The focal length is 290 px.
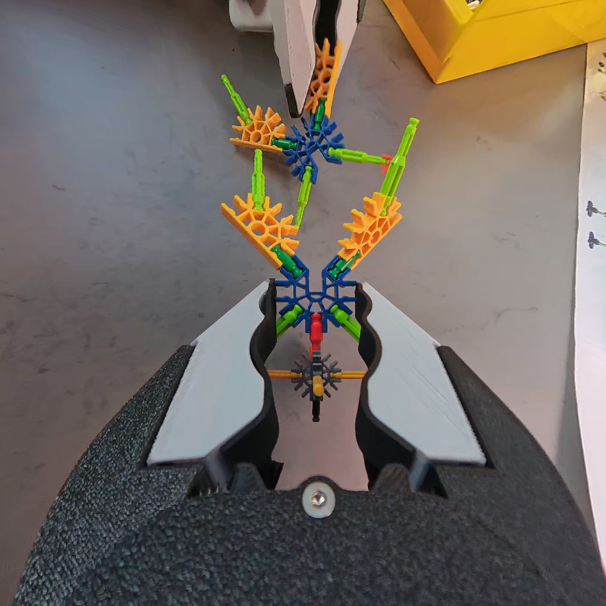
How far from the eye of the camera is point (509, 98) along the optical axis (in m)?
0.260

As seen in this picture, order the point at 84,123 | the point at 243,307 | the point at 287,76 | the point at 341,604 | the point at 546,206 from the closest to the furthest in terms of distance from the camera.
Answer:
the point at 341,604
the point at 243,307
the point at 287,76
the point at 84,123
the point at 546,206

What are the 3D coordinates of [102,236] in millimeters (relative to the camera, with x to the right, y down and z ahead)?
(-112, -37, 171)

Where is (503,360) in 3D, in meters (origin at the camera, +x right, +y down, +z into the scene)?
(0.140, 0.040, 0.191)

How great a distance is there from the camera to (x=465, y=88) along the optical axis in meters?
0.253

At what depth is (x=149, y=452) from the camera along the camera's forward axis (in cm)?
6.4

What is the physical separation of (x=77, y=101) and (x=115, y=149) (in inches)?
1.50

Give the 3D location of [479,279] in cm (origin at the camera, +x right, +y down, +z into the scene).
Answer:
(13.0, -1.6, 20.5)

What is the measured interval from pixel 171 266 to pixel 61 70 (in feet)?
0.472

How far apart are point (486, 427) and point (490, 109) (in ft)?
0.979

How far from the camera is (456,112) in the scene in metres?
0.244

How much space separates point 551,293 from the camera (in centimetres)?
21.2

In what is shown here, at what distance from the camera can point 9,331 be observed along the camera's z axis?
0.152 metres

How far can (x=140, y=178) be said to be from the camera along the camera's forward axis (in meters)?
0.184

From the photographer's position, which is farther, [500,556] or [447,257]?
[447,257]

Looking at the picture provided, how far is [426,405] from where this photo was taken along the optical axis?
0.234 feet

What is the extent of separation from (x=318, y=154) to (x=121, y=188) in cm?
12.7

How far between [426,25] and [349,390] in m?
0.266

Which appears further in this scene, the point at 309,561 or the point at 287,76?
the point at 287,76

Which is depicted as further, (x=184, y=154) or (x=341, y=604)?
(x=184, y=154)

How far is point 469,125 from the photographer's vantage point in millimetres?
242

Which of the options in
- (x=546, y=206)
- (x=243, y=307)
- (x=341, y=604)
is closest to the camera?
(x=341, y=604)

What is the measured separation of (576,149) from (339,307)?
0.304 m
